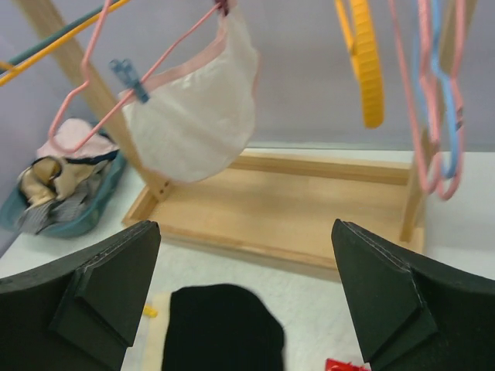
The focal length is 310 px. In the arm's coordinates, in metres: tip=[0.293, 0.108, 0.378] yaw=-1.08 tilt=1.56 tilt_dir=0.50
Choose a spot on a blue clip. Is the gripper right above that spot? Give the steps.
Blue clip: pixel (124, 69)
Going straight down, the gripper lands at: (307, 362)
Offset right in the image ~ -0.137 m
Offset up in the image ~ 0.227 m
Image right, in the arm's axes = (cos(yaw), sin(yaw)) = (cos(-1.08), sin(-1.08)) = (0.471, -0.882)
Image up, in the arm's axes = (-sin(yaw), cos(yaw)) = (0.882, 0.471)
Move = offset right * image right + offset up * image up = -0.137 * (0.471, -0.882) + 0.227 * (0.882, 0.471) = (0.136, 0.228) m
New position = tip + move = (0.293, 0.108) + (0.136, 0.228) = (0.429, 0.336) m
Distance to move = sqrt(0.136**2 + 0.228**2) = 0.265 m
Lined up (within 0.02 m)? 0.265 >= 0.02, so no
